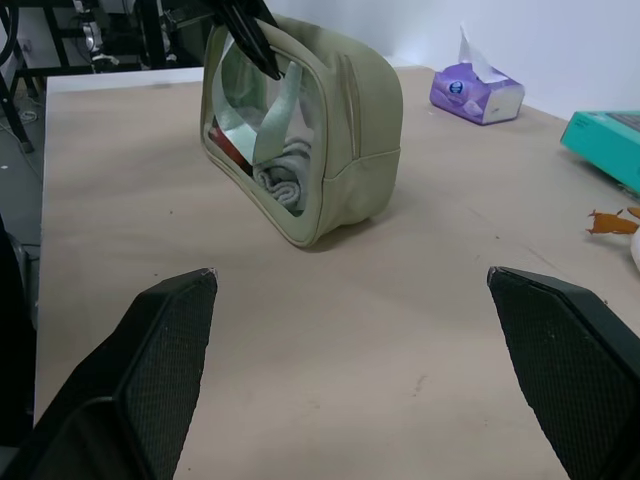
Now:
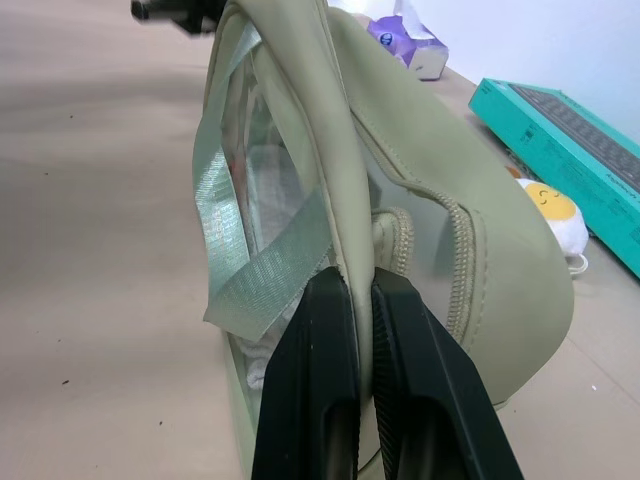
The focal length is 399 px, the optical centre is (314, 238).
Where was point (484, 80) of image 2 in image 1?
[577, 114]
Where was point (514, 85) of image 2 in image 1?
[614, 113]
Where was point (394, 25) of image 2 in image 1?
[462, 72]
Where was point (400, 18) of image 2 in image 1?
[469, 65]
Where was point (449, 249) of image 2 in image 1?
moved
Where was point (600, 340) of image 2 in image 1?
out of view
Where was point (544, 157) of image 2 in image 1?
out of view
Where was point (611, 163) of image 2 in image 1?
out of view
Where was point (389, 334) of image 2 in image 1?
on the gripper
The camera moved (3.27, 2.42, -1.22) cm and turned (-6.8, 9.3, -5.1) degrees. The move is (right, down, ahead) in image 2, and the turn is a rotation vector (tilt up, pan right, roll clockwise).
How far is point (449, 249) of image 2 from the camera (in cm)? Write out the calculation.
Match in image 1: it moved, so can't triangulate
Estimated depth ~ 9.8 cm
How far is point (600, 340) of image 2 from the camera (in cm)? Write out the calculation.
Match in image 1: out of view, so can't triangulate
Estimated depth ~ 29.1 cm
